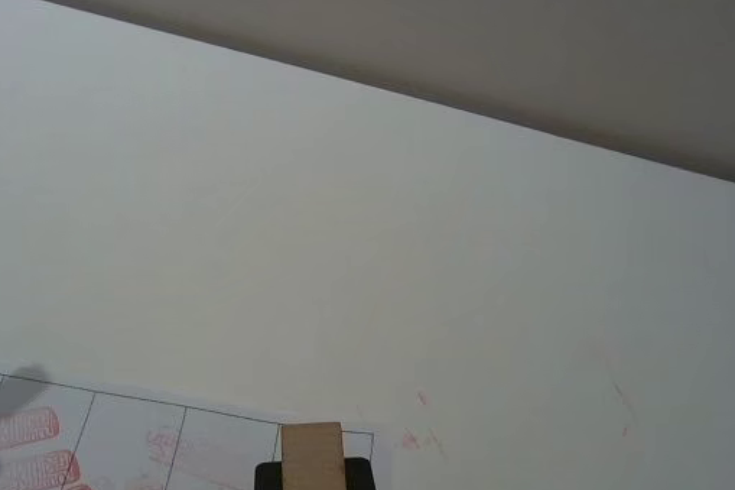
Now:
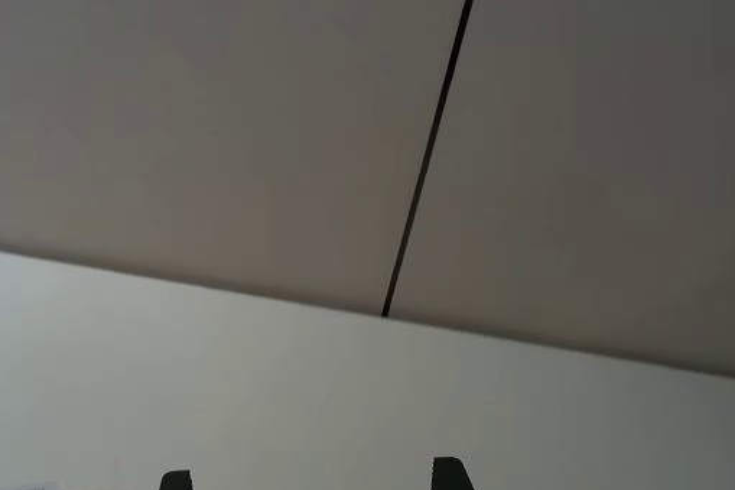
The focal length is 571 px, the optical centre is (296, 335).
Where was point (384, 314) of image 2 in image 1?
out of view
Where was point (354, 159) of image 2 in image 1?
out of view
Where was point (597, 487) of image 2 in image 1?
out of view
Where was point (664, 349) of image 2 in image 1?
out of view
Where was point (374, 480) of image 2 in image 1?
out of view
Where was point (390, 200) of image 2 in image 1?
out of view
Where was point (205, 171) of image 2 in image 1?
out of view
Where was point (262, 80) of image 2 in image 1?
out of view
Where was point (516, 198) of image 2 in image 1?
out of view
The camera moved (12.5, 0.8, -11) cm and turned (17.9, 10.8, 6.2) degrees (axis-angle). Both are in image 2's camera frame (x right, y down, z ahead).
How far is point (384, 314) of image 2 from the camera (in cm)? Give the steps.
Match in image 1: out of view, so can't triangulate
Depth ≈ 41.5 cm
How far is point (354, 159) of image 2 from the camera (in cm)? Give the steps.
Match in image 1: out of view, so can't triangulate
Depth ≈ 33.8 cm
